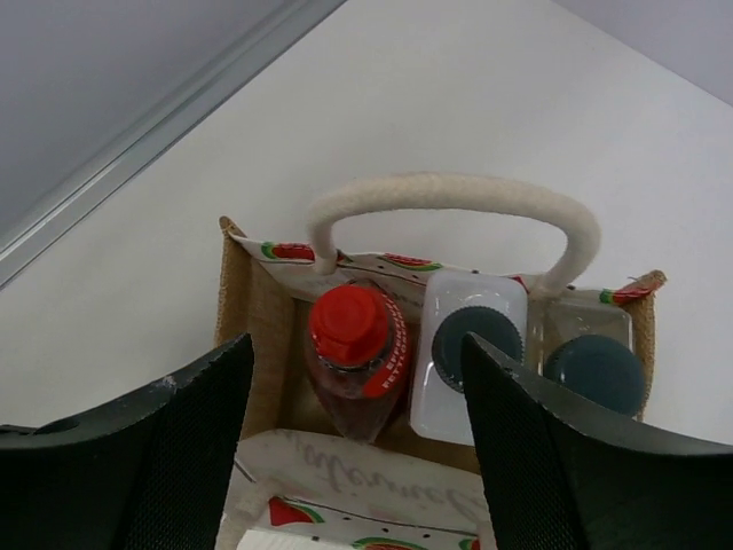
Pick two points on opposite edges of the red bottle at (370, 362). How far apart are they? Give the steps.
Physical size ≈ 4.5 cm
Edges: (307, 362), (408, 362)
Size in pixels = 408 − 307 = 101 px
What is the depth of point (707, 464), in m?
0.04
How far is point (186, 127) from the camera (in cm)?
44.8
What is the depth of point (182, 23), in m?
0.46
